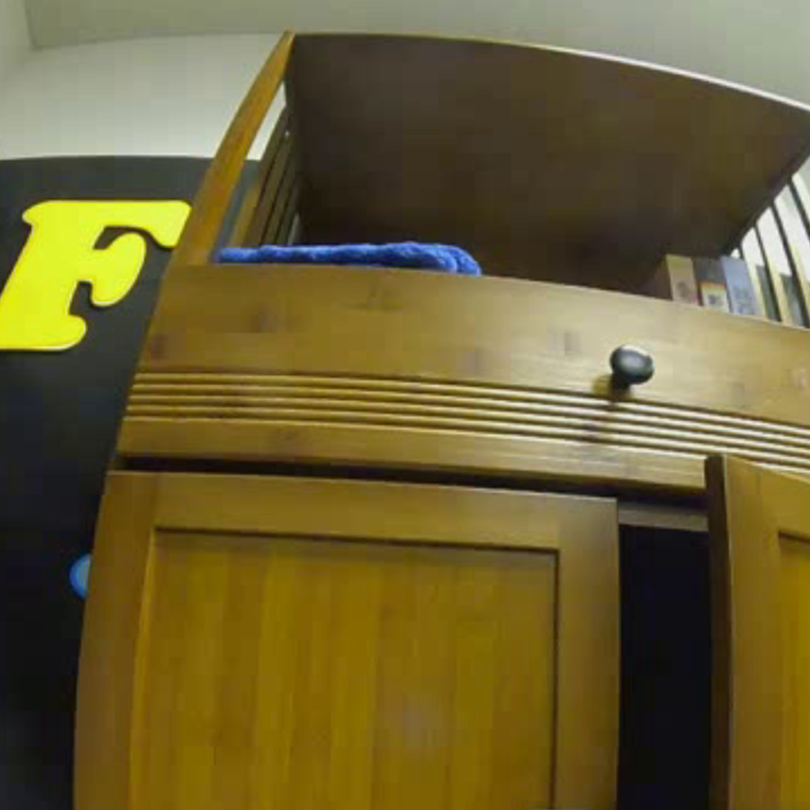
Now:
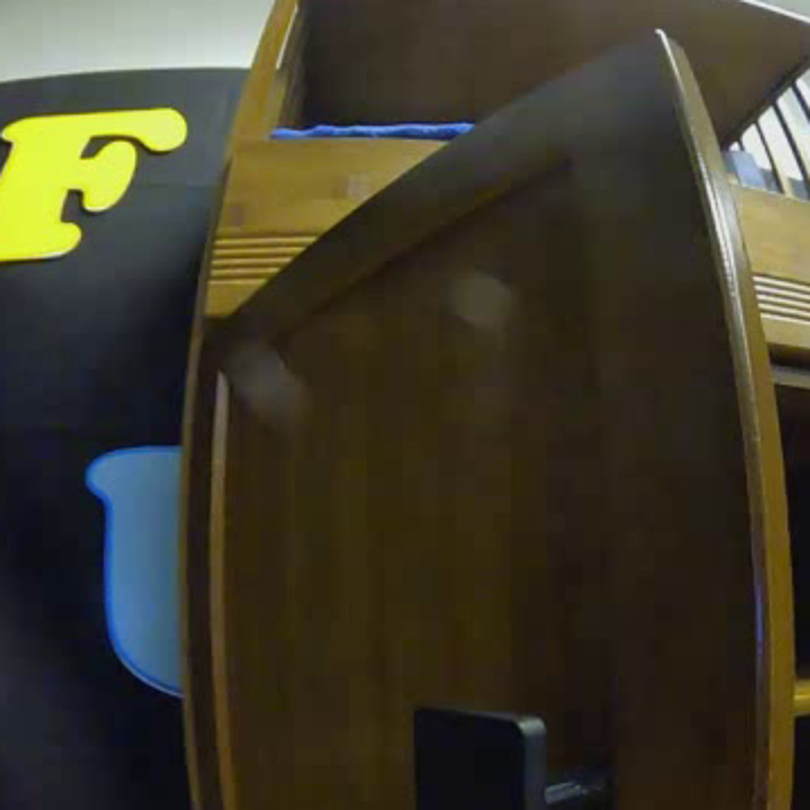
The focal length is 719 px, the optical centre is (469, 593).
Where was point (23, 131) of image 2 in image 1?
[44, 214]
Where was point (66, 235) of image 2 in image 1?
[72, 328]
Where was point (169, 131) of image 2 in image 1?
[177, 226]
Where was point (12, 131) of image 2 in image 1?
[34, 213]
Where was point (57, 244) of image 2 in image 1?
[63, 336]
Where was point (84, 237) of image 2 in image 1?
[88, 332]
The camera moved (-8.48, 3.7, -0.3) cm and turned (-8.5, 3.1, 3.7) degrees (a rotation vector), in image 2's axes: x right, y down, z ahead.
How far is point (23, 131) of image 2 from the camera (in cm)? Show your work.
Same point in image 1: (44, 214)
Lens distortion: too large to triangulate
Estimated depth ≈ 67.7 cm
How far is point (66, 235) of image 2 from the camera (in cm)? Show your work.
Same point in image 1: (72, 328)
Lens distortion: too large to triangulate
Estimated depth ≈ 69.9 cm
